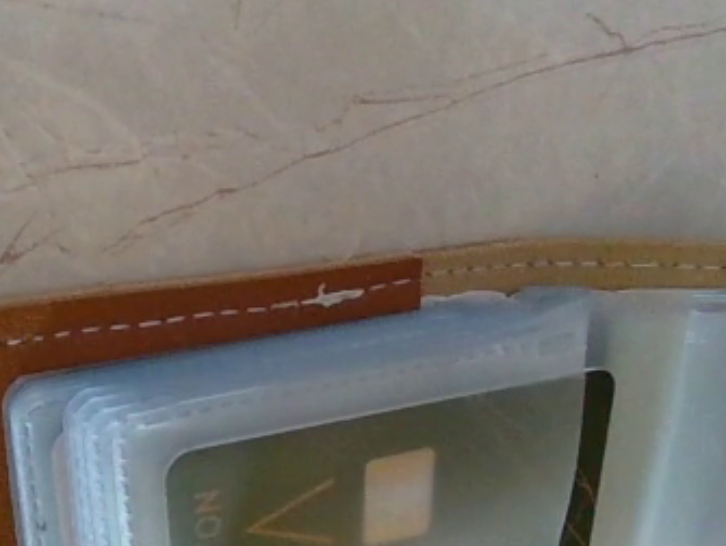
distance camera point [254, 347]
1) 8.8 cm
2) 12.7 cm
1
distance camera the dark credit card at [408, 534]
1) 5.5 cm
2) 9.6 cm
3) 3.2 cm
4) 1.9 cm
2
distance camera point [128, 16]
1) 7.7 cm
2) 14.3 cm
1
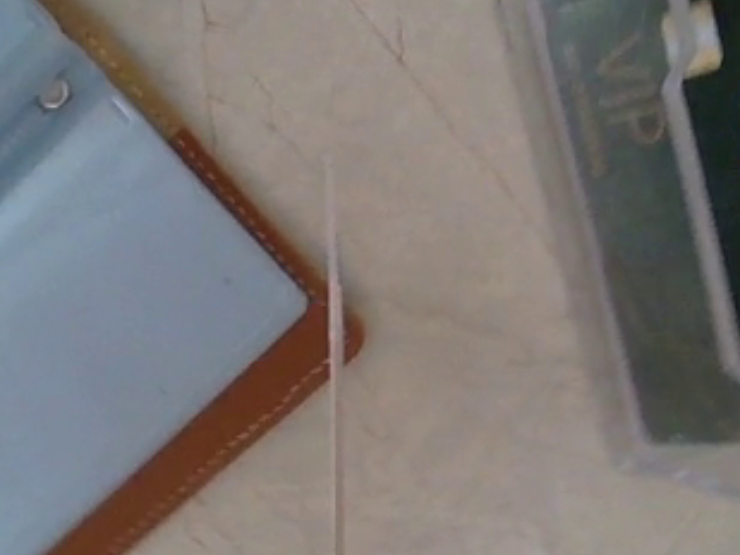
distance camera point [681, 331]
1) 19.2 cm
2) 38.7 cm
3) 13.6 cm
4) 27.3 cm
1
distance camera point [398, 111]
1) 4.2 cm
2) 42.2 cm
3) 9.0 cm
4) 19.5 cm
4
distance camera point [68, 415]
1) 40.9 cm
2) 19.0 cm
3) 4.1 cm
4) 8.9 cm
2
